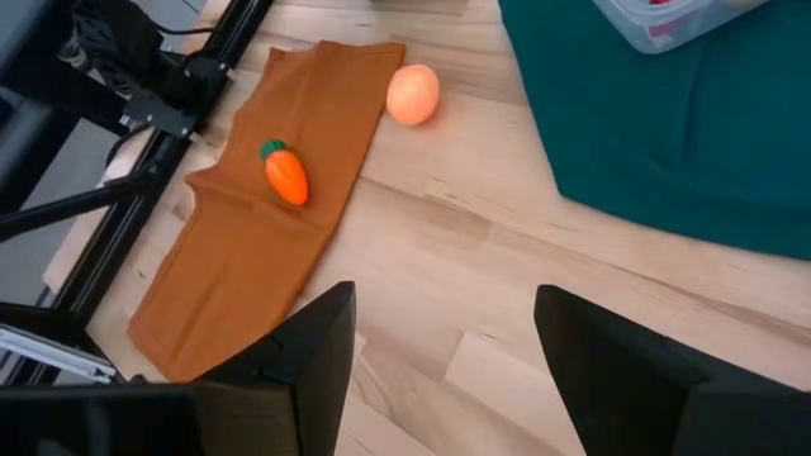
The orange cloth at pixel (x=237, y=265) lies to the gripper's left.
For the fingertips to be even with the orange cloth, the arm must advance 32.8 cm.
